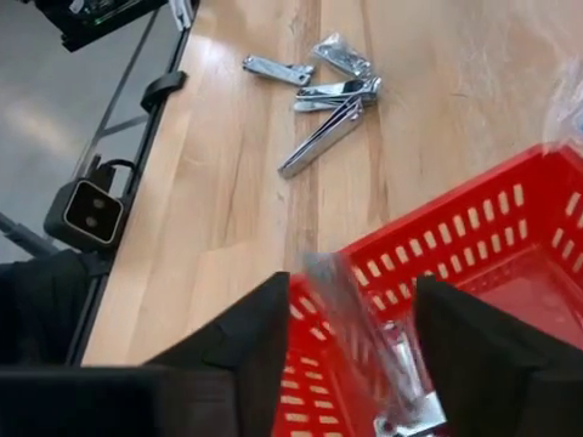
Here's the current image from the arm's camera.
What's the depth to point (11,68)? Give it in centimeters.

Around 365.6 cm

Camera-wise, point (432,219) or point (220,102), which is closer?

Point (432,219)

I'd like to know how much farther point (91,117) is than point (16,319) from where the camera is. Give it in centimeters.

Around 178.0 cm

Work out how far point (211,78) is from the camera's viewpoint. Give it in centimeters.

Around 42.0 cm

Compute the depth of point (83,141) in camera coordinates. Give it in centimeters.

Around 233.9 cm

